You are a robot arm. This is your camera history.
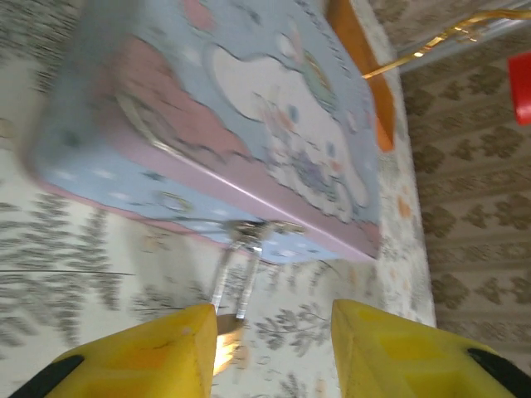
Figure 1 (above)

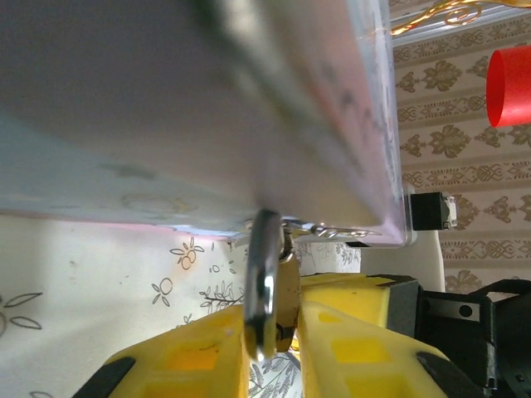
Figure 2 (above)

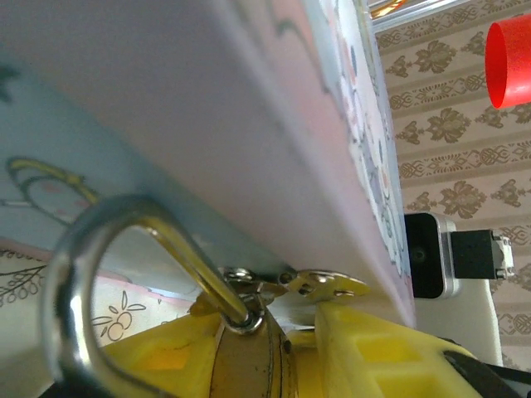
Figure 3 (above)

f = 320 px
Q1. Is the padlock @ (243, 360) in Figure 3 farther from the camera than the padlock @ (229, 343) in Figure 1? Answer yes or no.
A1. No.

